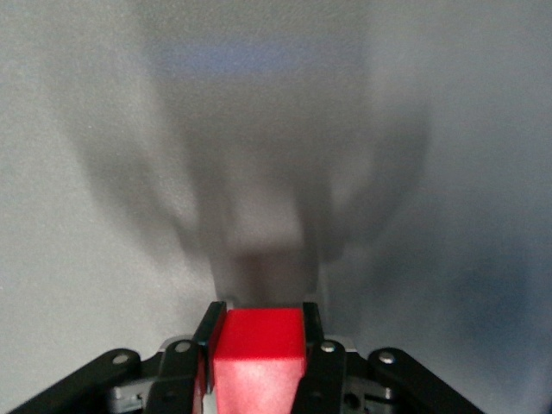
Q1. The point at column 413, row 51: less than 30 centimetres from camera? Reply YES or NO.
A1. YES

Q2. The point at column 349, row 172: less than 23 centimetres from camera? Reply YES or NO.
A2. YES

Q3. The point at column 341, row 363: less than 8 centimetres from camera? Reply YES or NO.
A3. NO

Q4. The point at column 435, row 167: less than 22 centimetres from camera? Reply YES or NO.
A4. YES

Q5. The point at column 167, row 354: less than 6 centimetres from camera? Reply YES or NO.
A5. NO

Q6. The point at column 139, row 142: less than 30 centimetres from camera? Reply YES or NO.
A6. YES

